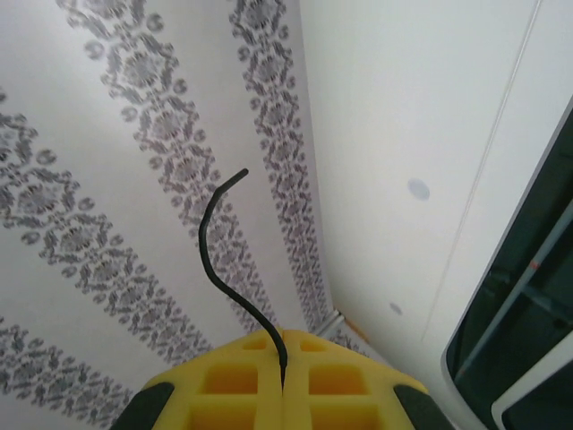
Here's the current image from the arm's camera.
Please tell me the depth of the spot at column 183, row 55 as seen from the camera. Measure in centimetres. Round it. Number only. 33
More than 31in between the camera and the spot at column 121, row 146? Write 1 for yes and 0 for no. 0
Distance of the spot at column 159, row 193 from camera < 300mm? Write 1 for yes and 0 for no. 0
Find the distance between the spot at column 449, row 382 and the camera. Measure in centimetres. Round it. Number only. 300
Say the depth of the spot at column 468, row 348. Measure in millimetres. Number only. 2737
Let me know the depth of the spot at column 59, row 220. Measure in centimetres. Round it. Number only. 34
